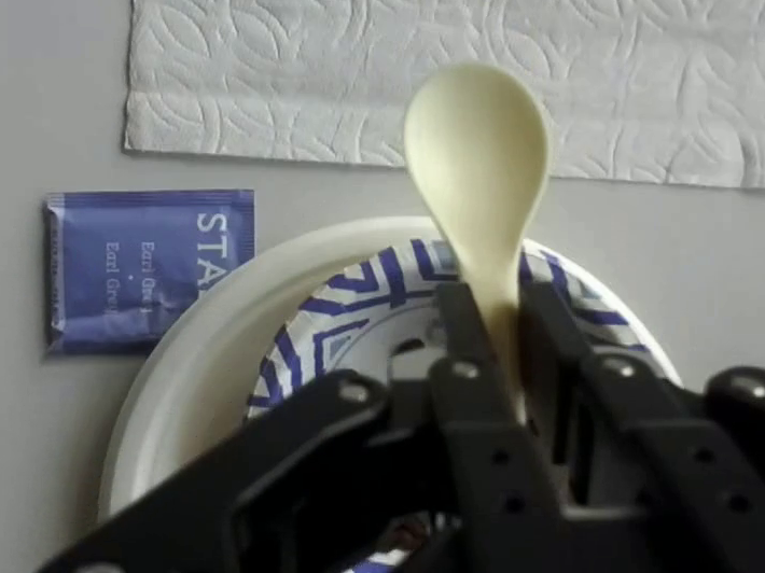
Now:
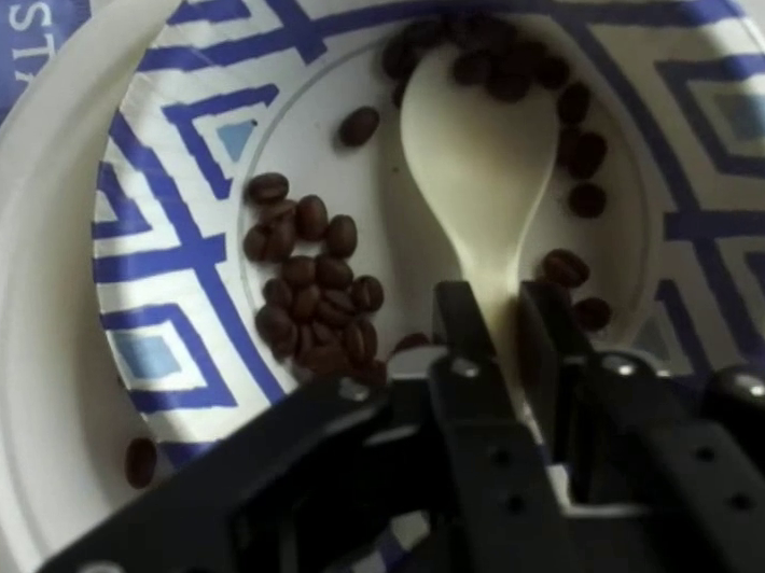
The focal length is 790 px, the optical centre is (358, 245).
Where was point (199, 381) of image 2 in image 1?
hidden
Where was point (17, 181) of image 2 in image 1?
[207, 334]
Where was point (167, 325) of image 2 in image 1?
hidden
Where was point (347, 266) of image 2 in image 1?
hidden
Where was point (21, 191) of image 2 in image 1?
[208, 340]
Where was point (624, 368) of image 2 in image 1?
on the gripper
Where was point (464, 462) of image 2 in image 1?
on the gripper
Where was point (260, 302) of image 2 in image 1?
hidden
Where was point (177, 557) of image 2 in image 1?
on the gripper
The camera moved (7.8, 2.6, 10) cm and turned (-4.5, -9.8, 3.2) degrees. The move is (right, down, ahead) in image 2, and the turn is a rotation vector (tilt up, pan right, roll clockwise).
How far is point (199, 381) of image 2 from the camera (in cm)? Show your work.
Same point in image 1: hidden, so can't triangulate
Depth by eye ≈ 17.4 cm
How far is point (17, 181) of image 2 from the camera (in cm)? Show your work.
Same point in image 1: (207, 334)
Lens distortion: small
Without the rotation = (207, 334) rotated by (4.5, 9.8, -3.2) degrees = (348, 275)
Shift in x = 348 - 17 = 331 px
Pixels from centre = 348 - 358 = -10 px
Depth = (focal length · move right - pixels from centre · move ahead) / shift = (790 · 7.8 - (-10) · 10) / 331 = (6162 - (-100)) / 331 = 6262 / 331 = 18.9 cm
